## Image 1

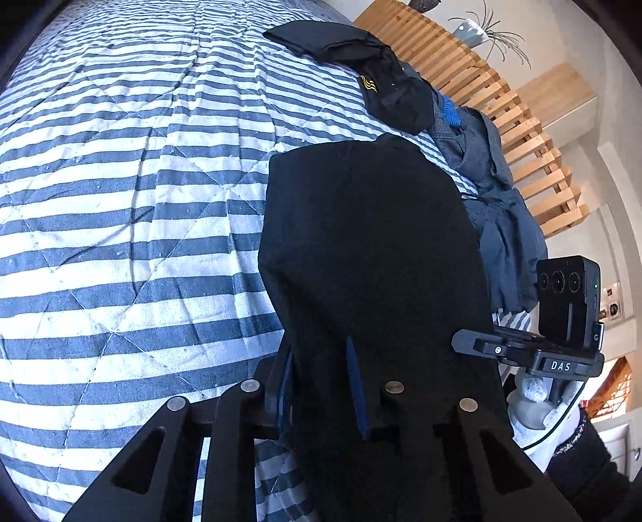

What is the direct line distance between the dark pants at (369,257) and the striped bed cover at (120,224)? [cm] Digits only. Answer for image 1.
13.3
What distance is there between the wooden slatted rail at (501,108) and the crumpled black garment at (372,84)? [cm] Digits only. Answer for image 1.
49.3
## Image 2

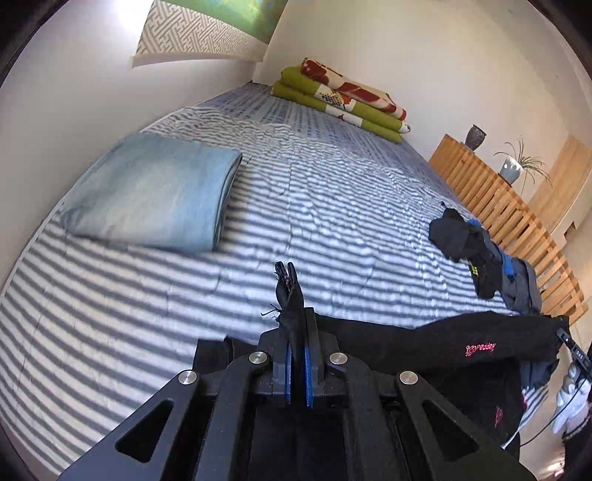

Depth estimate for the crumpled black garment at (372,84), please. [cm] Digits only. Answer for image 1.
28.8
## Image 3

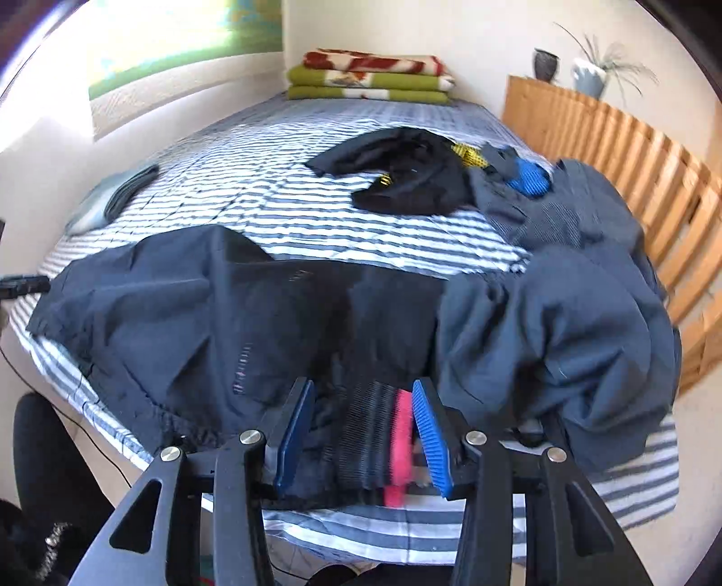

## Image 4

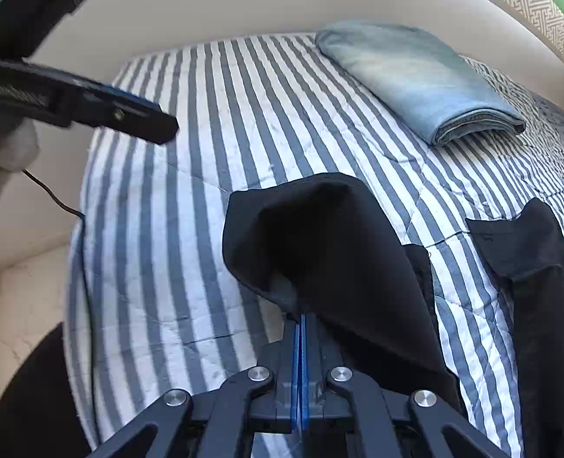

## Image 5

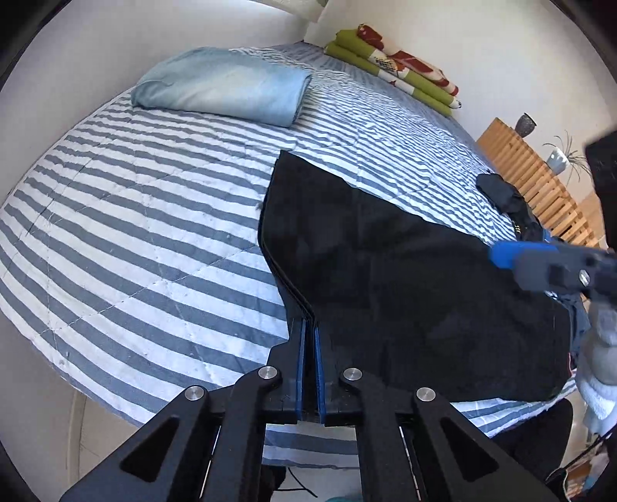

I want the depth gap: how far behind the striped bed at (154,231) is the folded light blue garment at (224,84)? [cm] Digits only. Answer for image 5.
9.4
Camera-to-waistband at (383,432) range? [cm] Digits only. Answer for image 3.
14.9
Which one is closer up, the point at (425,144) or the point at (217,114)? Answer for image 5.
point at (217,114)
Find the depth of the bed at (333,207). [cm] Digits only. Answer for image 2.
46.1
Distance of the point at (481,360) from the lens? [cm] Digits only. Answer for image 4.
13.4
